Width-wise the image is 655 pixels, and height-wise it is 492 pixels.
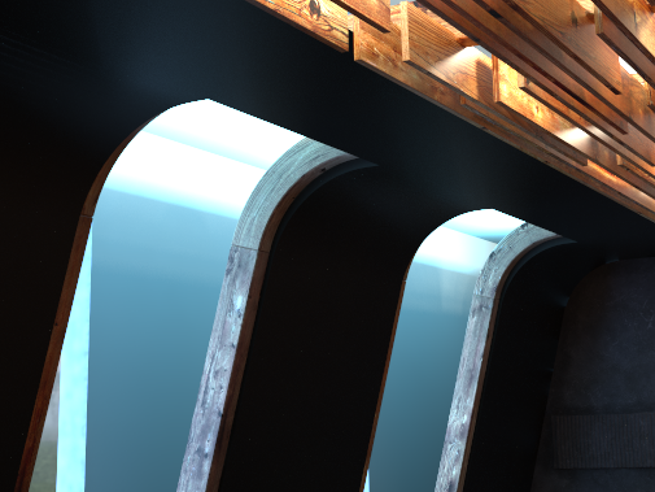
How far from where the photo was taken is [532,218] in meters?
7.52

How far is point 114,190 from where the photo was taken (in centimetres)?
686

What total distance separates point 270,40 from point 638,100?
1.68 meters

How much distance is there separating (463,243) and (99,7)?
824 centimetres

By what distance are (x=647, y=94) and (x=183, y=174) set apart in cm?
387

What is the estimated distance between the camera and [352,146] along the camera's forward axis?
536cm

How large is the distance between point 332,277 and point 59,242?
2220mm

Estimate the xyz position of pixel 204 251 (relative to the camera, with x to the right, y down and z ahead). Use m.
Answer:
(-0.81, 0.03, 7.59)

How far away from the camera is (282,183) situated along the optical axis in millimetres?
5951

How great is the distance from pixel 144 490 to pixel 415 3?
3.87 m

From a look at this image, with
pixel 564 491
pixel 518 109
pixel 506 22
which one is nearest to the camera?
pixel 506 22

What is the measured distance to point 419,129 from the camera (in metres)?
5.07

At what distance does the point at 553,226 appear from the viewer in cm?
787

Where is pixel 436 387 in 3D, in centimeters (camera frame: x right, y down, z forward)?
(101, 129, 1055)

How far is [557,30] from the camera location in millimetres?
3466

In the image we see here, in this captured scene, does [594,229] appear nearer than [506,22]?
No

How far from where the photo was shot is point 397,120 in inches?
193

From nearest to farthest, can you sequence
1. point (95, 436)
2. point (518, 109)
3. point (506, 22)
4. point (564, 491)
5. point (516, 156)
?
point (506, 22), point (518, 109), point (516, 156), point (95, 436), point (564, 491)

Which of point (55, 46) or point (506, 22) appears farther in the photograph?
point (55, 46)

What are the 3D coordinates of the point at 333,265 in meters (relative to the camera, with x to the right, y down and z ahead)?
(0.04, 0.11, 6.60)

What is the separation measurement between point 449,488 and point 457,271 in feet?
9.54

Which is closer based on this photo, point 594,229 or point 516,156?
point 516,156

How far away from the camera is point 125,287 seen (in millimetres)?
6873
